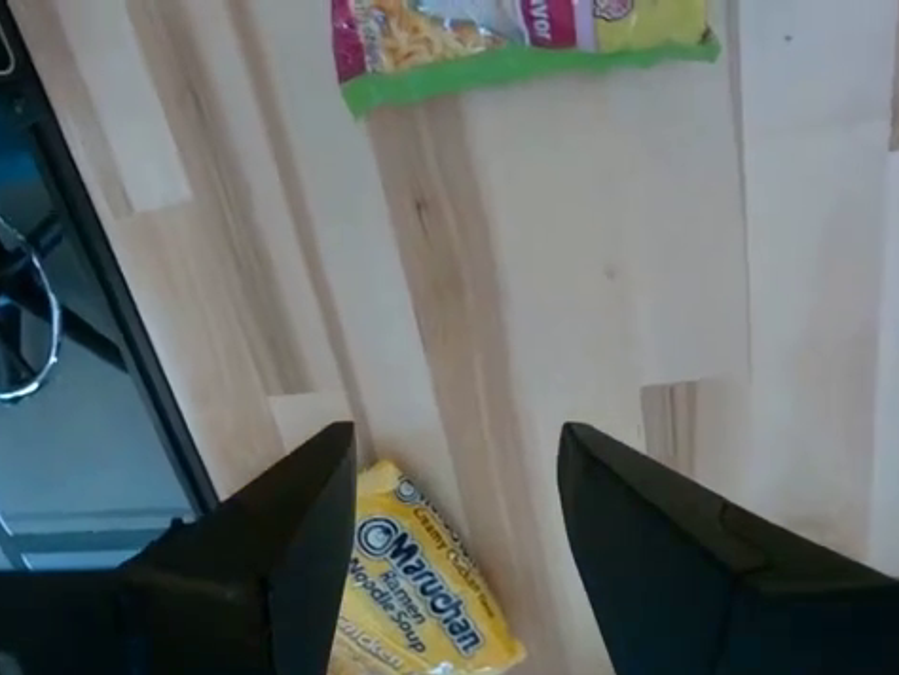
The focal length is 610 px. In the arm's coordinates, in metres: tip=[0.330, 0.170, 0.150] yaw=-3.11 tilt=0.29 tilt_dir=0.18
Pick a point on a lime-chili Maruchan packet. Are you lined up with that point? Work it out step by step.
Lime-chili Maruchan packet: pixel (420, 48)
Spot straight below the gripper: (539, 246)
Error right in the picture ≈ -0.041 m
Error up in the picture ≈ 0.071 m
Picture right, in the arm's axes = (cos(yaw), sin(yaw)) = (cos(-3.11), sin(-3.11)) = (-1.000, -0.032)
Picture up, in the arm's axes = (-sin(yaw), cos(yaw)) = (0.032, -1.000)
Move = error right × picture right + error up × picture up = -0.041 × (-1.000, -0.032) + 0.071 × (0.032, -1.000) = (0.043, -0.070) m
Goal = tip + move = (0.330, 0.170) + (0.043, -0.070) = (0.373, 0.100) m
Distance to move = √(0.043² + (-0.070)²) = 0.082 m
Lined up (within 0.02 m)? 0.082 ≥ 0.02, so no
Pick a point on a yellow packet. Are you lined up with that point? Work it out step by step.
Yellow packet: pixel (423, 632)
Spot straight below the gripper: (539, 246)
Error right in the picture ≈ -0.038 m
Error up in the picture ≈ -0.198 m
Picture right, in the arm's axes = (cos(yaw), sin(yaw)) = (cos(-3.11), sin(-3.11)) = (-1.000, -0.032)
Picture up, in the arm's axes = (-sin(yaw), cos(yaw)) = (0.032, -1.000)
Move = error right × picture right + error up × picture up = -0.038 × (-1.000, -0.032) + (-0.198) × (0.032, -1.000) = (0.032, 0.199) m
Goal = tip + move = (0.330, 0.170) + (0.032, 0.199) = (0.362, 0.369) m
Distance to move = √(0.032² + 0.199²) = 0.202 m
Lined up (within 0.02 m)? 0.202 ≥ 0.02, so no
